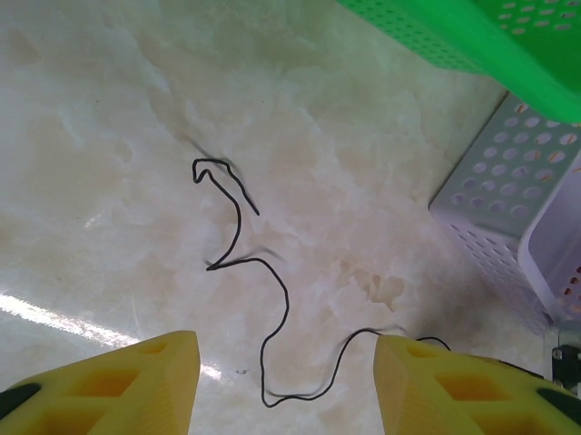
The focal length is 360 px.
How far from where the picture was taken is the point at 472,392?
7.2 centimetres

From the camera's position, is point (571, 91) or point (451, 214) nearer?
point (571, 91)

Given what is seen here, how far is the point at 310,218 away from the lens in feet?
0.769

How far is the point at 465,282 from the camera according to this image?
0.335m

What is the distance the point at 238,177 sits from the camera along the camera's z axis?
204mm

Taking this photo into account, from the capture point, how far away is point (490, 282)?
330 millimetres

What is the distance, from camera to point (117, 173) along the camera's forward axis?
175mm

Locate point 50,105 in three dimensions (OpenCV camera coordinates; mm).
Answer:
(-103, -51, 155)

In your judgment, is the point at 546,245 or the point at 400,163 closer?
the point at 400,163

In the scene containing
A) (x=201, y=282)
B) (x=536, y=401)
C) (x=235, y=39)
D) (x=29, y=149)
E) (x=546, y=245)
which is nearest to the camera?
(x=536, y=401)

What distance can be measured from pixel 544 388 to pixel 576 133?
0.222m

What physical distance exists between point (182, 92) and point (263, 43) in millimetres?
52

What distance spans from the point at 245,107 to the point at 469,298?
0.287m

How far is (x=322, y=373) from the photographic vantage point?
0.277 meters

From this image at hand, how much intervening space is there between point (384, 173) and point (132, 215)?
0.552 ft

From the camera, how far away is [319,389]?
27.9cm

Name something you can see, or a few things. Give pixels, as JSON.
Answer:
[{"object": "cable", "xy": [288, 304]}]

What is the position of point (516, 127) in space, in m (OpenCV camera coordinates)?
(0.171, -0.068, 0.259)
